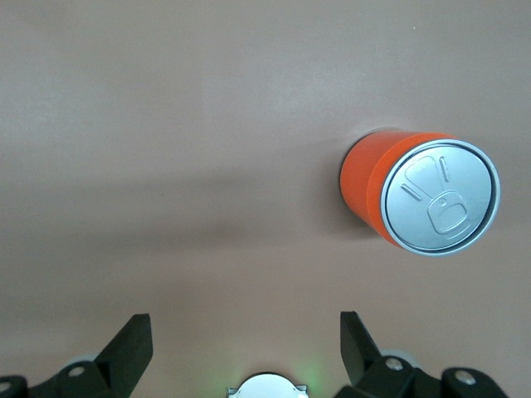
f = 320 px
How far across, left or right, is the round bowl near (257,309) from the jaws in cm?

The camera can't see the round bowl from here.

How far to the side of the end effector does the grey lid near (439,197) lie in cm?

Right by 24.8 cm

